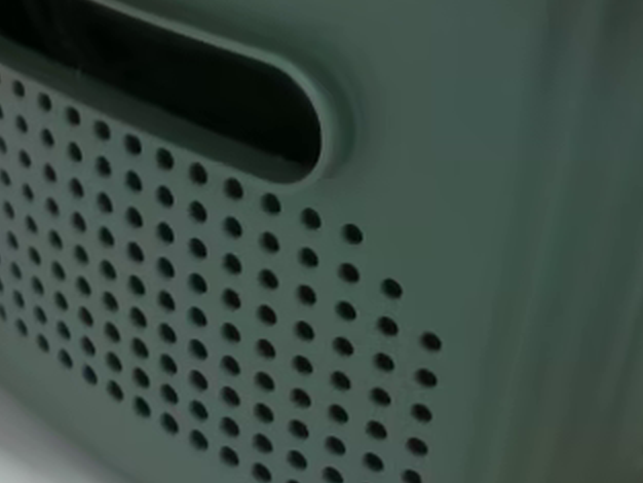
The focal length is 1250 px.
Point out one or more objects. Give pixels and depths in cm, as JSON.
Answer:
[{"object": "storage box", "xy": [457, 284], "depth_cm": 26.4}]

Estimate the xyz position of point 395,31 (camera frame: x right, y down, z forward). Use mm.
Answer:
(14, -39, 236)

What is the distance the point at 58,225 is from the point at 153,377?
0.049 m

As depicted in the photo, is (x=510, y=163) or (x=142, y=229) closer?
(x=510, y=163)

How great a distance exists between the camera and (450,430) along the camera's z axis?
0.288 metres

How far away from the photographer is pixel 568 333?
0.877 ft

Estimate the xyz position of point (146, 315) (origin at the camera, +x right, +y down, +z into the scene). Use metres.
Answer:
(-0.046, 0.020, 0.328)

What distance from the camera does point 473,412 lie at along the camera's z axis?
282mm

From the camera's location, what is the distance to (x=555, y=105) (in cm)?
23.2

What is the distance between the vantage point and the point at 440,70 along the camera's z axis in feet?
0.775

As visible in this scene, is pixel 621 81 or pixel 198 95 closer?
pixel 621 81

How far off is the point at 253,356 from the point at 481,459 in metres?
0.061

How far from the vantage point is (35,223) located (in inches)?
13.67

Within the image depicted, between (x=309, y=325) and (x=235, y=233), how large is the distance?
29mm

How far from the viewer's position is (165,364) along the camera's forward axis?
1.107ft

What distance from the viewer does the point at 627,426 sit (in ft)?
0.989

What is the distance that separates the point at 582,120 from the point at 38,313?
19.4cm
